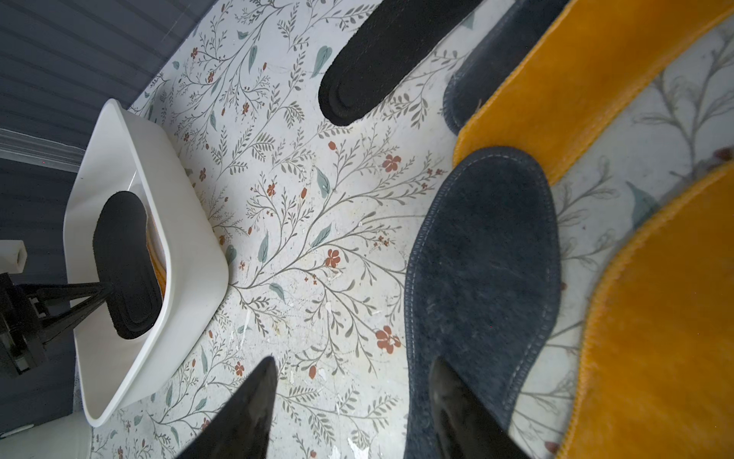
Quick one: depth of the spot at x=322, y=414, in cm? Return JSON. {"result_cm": 21.6}
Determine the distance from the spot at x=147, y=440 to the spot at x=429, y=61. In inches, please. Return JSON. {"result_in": 21.8}
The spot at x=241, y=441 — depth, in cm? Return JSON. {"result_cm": 6.7}
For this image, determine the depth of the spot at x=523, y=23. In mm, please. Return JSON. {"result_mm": 162}
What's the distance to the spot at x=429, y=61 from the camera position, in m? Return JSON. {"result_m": 0.199}
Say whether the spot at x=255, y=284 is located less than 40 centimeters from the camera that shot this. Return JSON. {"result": true}
